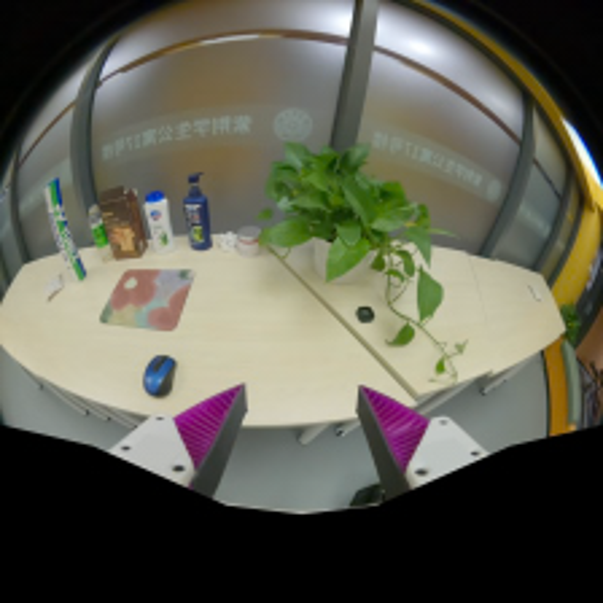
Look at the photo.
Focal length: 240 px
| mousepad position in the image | (x=149, y=297) |
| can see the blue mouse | Yes. |
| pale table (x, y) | (x=270, y=324) |
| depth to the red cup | Red cup not found. |
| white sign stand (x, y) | Not in the image. |
